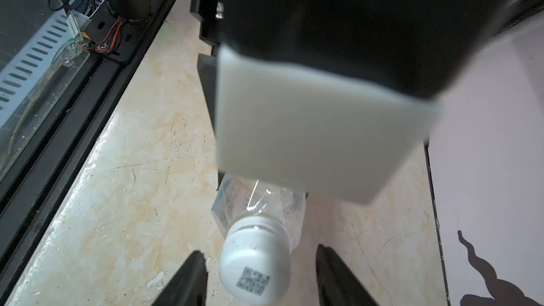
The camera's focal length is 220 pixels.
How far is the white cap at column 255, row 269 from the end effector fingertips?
0.6 cm
